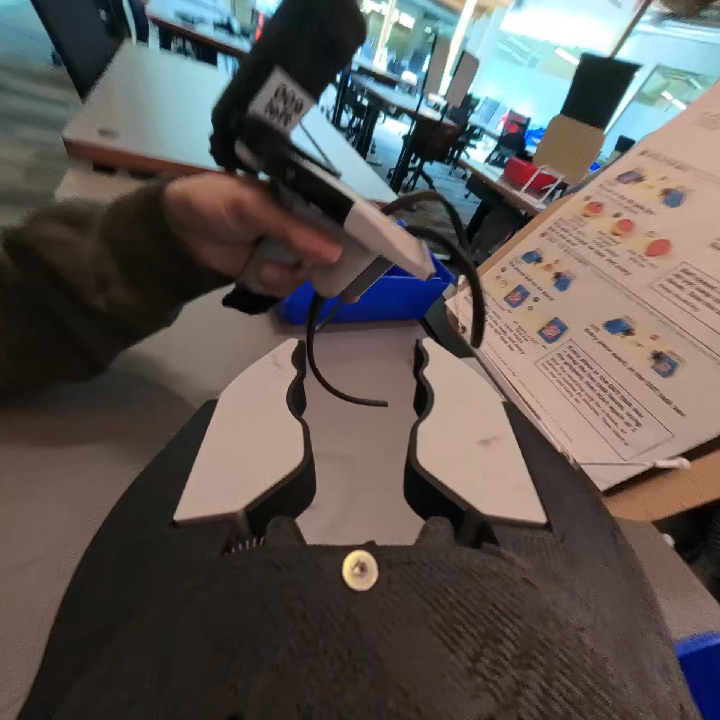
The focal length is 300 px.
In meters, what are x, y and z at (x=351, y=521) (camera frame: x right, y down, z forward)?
(-0.008, 0.165, 0.308)

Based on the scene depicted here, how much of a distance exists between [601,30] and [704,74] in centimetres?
151.1

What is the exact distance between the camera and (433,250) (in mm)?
2923

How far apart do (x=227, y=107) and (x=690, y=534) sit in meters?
2.15

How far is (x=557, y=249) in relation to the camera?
1.239 ft

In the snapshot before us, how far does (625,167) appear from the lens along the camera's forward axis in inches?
14.01

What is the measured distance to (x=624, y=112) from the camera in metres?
4.79

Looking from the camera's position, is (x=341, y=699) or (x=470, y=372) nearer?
(x=341, y=699)

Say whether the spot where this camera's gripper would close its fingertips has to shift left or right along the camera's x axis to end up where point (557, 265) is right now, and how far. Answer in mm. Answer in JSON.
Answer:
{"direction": "right", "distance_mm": 244}

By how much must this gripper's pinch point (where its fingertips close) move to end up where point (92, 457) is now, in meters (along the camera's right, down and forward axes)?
(-0.244, 0.097, 0.131)

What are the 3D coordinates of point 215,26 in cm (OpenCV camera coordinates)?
(-111.0, -255.3, 231.4)

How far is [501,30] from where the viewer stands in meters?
4.72

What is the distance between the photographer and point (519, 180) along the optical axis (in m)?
2.02

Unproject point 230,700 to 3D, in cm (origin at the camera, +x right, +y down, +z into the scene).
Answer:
(-1.6, 4.3, 3.8)

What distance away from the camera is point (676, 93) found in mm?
4326

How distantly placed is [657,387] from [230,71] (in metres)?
3.36

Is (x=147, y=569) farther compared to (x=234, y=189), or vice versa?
(x=234, y=189)

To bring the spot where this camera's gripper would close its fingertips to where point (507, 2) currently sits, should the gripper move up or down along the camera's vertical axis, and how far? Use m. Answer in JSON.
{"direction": "up", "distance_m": 5.371}

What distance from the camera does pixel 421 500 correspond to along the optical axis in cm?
7.5

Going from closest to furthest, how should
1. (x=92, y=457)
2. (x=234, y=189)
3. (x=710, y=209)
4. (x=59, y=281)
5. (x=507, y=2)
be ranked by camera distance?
(x=234, y=189) → (x=59, y=281) → (x=92, y=457) → (x=710, y=209) → (x=507, y=2)

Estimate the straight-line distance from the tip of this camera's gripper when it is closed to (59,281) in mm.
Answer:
227

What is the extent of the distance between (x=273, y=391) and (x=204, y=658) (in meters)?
0.06

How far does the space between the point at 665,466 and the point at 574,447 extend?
2.63 inches

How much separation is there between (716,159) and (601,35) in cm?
673.0

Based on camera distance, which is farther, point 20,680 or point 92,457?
point 92,457

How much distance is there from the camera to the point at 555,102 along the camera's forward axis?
4378 millimetres

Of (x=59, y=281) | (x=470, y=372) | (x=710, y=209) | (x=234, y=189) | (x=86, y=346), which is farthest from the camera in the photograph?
(x=710, y=209)
